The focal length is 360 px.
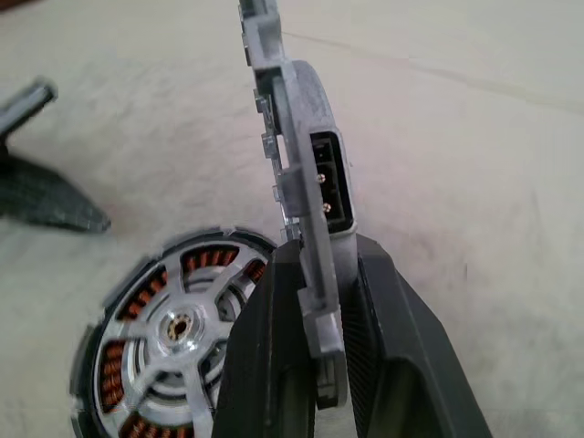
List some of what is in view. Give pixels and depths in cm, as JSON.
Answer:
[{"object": "lid", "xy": [301, 137], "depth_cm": 6.4}]

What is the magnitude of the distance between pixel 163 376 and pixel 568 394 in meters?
0.148

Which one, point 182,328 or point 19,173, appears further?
point 19,173

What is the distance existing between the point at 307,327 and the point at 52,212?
0.607 ft

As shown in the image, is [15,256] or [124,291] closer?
[124,291]

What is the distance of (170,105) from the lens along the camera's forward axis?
1.020ft

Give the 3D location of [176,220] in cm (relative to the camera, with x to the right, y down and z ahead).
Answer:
(-6.8, 0.2, 21.8)

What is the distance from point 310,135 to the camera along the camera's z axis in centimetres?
7.1

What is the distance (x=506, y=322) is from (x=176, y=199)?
0.626 feet

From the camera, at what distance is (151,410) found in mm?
121

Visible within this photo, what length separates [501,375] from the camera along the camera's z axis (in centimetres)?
13.9

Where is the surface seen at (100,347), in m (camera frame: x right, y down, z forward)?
(-0.073, 0.050, 0.137)

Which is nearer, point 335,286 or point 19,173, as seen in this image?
point 335,286

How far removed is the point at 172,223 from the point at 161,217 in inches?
0.41

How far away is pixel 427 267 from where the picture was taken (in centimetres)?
17.3

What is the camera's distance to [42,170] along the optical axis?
206mm

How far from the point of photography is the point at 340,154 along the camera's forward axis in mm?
71

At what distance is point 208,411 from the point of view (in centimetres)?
11.1
